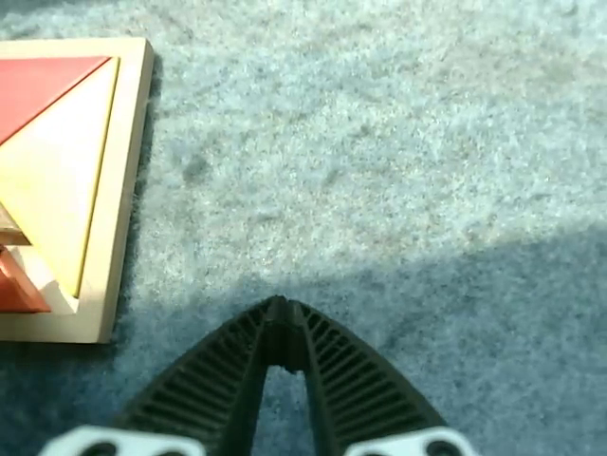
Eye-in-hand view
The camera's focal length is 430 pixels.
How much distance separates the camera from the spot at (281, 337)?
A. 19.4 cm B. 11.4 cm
B. 11.4 cm
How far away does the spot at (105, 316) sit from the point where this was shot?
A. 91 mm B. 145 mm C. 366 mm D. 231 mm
B. 145 mm
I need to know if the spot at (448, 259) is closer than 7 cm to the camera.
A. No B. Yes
A. No
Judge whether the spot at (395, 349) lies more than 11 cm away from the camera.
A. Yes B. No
A. Yes
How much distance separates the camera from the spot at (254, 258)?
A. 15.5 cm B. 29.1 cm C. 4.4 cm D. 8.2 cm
A. 15.5 cm
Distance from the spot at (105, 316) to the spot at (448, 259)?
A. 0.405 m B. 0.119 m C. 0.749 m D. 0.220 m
B. 0.119 m
